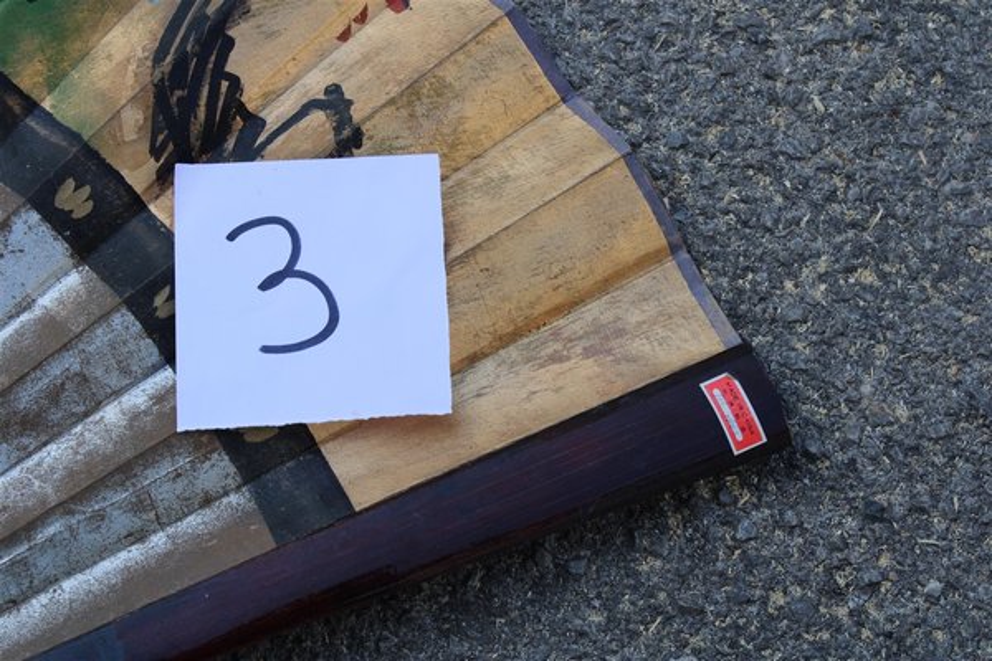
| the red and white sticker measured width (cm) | 1 |
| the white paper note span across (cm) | 9 |
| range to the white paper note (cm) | 60 |
